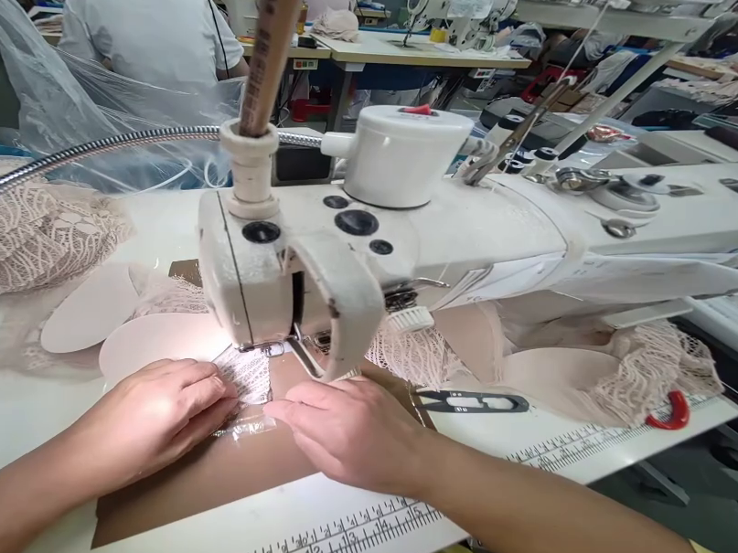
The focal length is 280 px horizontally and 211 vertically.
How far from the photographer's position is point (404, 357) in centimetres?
28.4

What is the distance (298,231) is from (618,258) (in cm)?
16.1

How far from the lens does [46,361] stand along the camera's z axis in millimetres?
191

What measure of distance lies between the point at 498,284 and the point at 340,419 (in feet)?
0.496

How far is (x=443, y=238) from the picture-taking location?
12.2cm

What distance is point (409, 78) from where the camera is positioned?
5.195 ft

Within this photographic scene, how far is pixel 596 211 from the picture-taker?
0.165m

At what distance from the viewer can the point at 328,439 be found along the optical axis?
0.187 m

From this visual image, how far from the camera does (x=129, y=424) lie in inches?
5.84

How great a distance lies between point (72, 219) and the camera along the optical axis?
24.2 centimetres

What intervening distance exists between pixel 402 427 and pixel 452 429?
0.088m

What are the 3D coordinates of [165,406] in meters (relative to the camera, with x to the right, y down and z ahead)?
(-0.128, 0.109, 0.160)

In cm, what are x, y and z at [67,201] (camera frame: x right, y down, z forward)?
(-33.0, -11.0, 24.6)

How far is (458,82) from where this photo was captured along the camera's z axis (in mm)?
1671

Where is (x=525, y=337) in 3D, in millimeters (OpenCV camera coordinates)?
(167, 89, 367)
